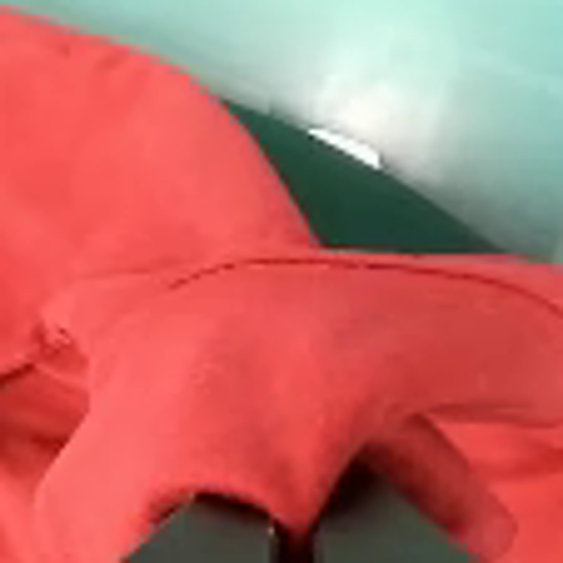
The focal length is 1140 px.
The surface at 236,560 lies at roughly 4.8 in from the camera.
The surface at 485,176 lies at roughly 16.0 in from the camera.
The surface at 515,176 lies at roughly 15.9 in from the camera.
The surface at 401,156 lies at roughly 16.2 in from the camera.
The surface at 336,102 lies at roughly 16.4 in from the camera.
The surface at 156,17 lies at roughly 16.9 in from the camera.
